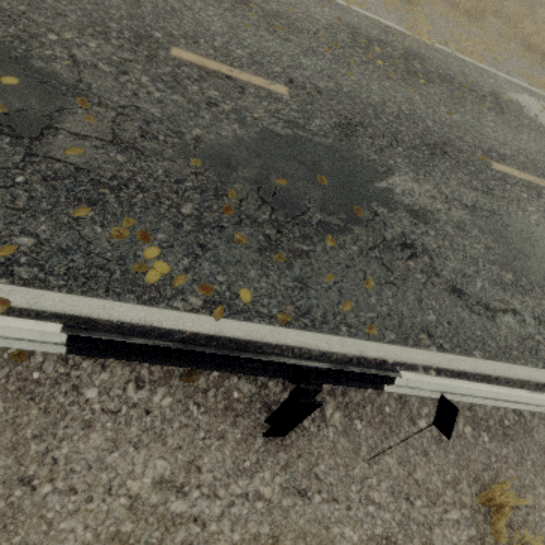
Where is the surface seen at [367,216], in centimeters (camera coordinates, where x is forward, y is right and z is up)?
(579, 119, 69)

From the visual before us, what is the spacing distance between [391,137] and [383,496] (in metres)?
4.80

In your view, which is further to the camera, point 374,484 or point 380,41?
point 380,41

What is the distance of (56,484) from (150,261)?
6.10ft

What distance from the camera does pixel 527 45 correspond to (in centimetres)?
1162

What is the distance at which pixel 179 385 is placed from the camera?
4274 millimetres

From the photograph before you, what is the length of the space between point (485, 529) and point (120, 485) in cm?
326

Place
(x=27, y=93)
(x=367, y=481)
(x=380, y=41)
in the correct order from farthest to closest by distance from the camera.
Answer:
(x=380, y=41)
(x=27, y=93)
(x=367, y=481)

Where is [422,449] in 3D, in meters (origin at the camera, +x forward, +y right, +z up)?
(4.62, 1.49, -1.74)

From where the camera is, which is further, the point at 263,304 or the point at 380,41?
the point at 380,41

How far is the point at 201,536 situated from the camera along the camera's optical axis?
375cm

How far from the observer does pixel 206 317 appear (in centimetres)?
453

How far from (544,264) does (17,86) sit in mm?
6770

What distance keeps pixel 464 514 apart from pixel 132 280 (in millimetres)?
3746

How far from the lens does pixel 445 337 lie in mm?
5241

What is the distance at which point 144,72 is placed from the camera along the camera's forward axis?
19.2 ft

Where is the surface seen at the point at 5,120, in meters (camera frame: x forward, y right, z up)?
(4.91, -2.43, 1.43)

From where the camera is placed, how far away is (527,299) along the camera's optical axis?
5.97 meters

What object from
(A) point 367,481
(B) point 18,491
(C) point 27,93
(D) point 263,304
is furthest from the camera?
(C) point 27,93

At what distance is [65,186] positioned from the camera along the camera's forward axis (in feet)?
15.6

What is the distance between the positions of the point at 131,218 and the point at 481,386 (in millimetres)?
3576

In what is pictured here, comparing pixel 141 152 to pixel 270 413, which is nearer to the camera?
pixel 270 413

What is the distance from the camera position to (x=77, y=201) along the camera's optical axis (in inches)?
185
